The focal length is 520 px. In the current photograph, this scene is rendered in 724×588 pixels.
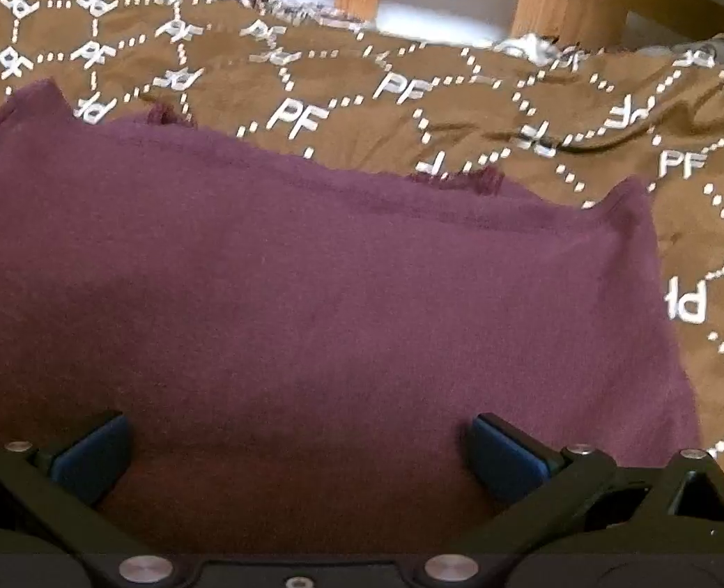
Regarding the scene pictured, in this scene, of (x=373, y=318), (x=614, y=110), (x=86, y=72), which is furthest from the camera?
(x=86, y=72)

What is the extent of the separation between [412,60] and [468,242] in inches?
6.93

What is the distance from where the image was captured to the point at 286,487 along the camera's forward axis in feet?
0.491

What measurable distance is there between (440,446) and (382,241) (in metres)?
0.113

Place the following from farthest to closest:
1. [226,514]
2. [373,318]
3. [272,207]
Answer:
[272,207], [373,318], [226,514]

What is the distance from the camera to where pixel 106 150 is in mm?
270

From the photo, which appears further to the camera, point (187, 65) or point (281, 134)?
point (187, 65)

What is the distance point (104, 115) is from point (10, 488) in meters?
0.325

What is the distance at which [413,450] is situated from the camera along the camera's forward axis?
16.6 cm

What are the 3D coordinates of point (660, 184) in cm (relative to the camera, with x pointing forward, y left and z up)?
(27.9, -18.6, 6.6)

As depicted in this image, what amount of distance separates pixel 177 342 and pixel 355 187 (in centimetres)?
14.0

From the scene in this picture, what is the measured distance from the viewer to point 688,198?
268mm

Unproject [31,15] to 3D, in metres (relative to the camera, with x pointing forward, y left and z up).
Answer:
(0.338, 0.280, 0.246)

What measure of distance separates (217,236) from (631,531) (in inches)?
8.55

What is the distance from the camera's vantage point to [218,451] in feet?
0.505

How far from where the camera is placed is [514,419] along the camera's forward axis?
0.180 metres

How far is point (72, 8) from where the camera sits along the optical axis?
0.363 m

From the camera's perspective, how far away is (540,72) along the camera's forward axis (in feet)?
1.118

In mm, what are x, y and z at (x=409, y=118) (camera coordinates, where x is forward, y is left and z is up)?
(309, -31, 108)

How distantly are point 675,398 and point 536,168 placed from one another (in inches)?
6.94

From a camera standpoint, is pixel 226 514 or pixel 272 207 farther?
pixel 272 207

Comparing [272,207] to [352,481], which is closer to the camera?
[352,481]

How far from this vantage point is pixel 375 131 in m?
0.306
